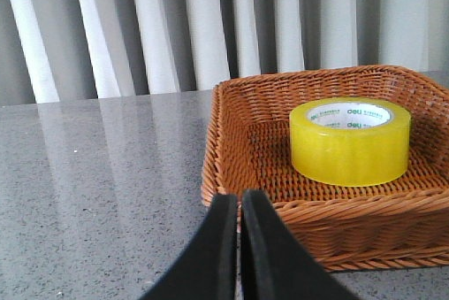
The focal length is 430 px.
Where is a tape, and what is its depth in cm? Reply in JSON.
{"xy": [349, 142], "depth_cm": 37.0}
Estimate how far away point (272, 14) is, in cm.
77.0
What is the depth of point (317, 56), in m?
0.795
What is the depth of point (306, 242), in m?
0.277
